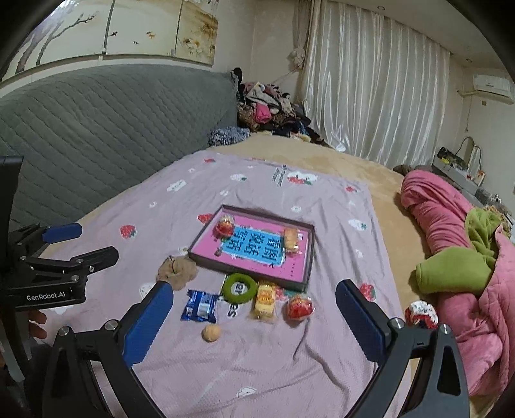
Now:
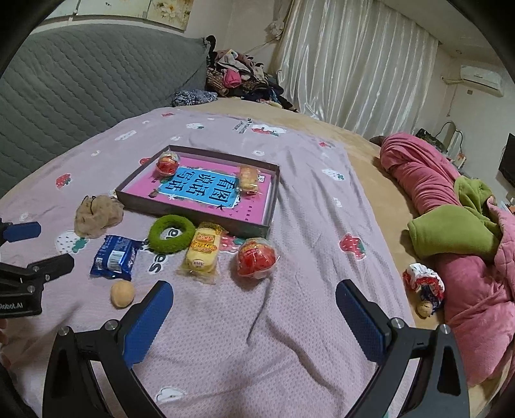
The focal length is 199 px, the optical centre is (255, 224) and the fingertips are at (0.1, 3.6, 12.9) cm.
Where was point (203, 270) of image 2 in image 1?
[266, 316]
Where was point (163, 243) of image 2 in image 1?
[235, 296]
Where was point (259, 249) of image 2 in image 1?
[303, 303]
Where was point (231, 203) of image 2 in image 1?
[279, 261]
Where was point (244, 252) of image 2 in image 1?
[293, 305]
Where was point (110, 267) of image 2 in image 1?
[199, 315]
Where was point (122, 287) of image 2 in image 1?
[214, 329]
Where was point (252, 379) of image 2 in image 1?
[295, 380]
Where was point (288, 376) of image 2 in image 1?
[316, 378]
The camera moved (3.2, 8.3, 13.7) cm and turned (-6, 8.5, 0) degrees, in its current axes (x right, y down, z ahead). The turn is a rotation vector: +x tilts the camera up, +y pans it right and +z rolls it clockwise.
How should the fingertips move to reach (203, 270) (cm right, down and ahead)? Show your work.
In image 1: (266, 316)
Lens distortion: too large to triangulate
Estimated depth ≈ 23.6 cm
Right of the camera ≈ -6.5 cm
Down from the camera ≈ 5.7 cm
Offset = (right, down, depth) - fingertips = (-6.5, 5.7, 23.6) - (0.1, 3.6, 12.9) = (-6.6, 2.1, 10.7) cm
Between the fingers? no
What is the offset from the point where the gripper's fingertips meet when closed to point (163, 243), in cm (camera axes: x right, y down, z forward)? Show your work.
In image 1: (235, 296)
Lens distortion: too large to triangulate
Estimated depth ≈ 25.6 cm
Right of the camera ≈ -13.0 cm
Down from the camera ≈ 2.7 cm
Offset = (right, down, depth) - fingertips = (-13.0, 2.7, 25.6) - (0.1, 3.6, 12.9) = (-13.1, -0.9, 12.7) cm
Between the fingers? no
